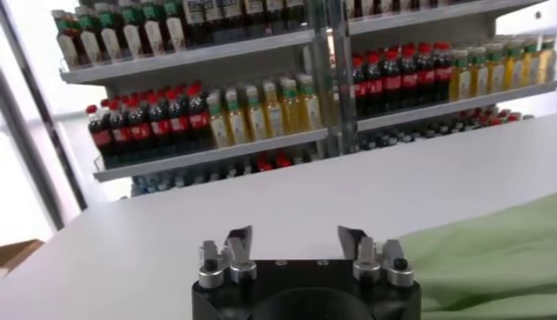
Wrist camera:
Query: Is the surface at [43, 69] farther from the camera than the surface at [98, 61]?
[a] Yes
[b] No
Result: a
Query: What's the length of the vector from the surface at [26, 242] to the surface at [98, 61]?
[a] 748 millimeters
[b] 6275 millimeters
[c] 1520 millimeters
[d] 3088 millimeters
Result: c
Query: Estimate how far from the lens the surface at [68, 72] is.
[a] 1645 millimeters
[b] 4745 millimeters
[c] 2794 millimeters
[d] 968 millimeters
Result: d
